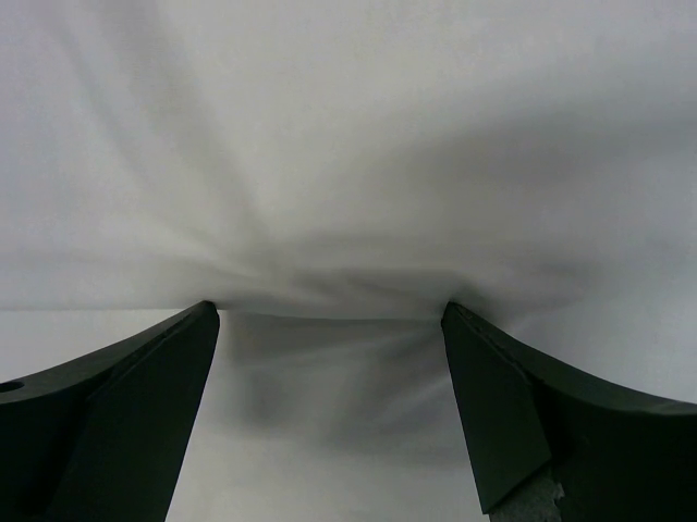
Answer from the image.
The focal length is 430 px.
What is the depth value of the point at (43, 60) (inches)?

The camera is 5.3 inches from the point at (43, 60).

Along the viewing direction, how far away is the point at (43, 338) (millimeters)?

That's 172 millimeters.

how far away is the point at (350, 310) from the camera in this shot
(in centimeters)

15.2 centimeters.

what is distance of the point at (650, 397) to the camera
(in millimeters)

Around 74 millimeters.

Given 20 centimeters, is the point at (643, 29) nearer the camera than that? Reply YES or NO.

YES.

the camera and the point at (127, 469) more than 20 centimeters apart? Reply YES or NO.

NO.

